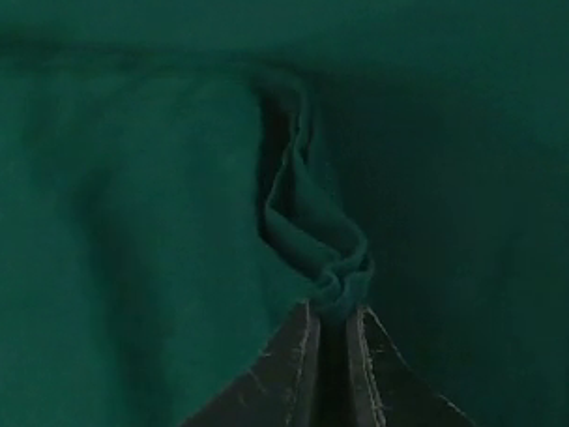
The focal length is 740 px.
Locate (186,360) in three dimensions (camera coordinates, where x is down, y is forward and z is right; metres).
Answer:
(0.053, 0.266, -0.035)

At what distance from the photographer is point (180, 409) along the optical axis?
27.1cm

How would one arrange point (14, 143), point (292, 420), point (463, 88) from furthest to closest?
1. point (14, 143)
2. point (463, 88)
3. point (292, 420)

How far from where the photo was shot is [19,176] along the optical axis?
260 millimetres

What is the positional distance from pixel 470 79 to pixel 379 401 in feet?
0.535

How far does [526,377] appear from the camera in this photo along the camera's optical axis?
253 millimetres

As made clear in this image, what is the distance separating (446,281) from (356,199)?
0.042m

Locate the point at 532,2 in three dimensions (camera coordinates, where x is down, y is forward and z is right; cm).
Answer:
(-6.5, 22.2, 7.6)

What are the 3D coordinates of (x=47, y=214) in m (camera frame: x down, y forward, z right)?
(0.001, 0.261, -0.081)

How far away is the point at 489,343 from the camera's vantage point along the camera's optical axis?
252 mm

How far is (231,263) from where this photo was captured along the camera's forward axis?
0.821 ft

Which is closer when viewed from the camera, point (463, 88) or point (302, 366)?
point (302, 366)

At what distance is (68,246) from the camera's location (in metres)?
0.263

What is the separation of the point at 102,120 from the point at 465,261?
0.430 ft

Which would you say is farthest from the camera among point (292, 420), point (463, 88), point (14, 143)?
point (14, 143)

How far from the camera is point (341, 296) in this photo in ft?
0.472

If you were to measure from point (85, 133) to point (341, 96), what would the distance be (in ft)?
0.286

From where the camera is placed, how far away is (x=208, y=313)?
0.258 m

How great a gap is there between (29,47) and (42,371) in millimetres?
117

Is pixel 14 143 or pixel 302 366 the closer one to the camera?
pixel 302 366

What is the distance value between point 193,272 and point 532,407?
12.9 cm

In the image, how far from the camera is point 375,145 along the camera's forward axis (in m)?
0.243

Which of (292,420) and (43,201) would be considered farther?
(43,201)
